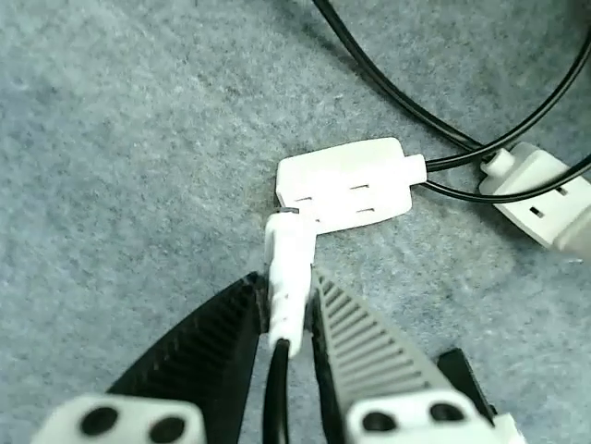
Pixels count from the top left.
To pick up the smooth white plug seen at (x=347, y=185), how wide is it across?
Close to 3.6 cm.
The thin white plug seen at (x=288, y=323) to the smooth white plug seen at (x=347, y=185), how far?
Roughly 7.9 cm in a straight line.
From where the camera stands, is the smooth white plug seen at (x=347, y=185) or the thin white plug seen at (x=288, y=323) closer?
The thin white plug is closest.
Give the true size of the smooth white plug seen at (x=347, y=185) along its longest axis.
6.2 cm end to end.
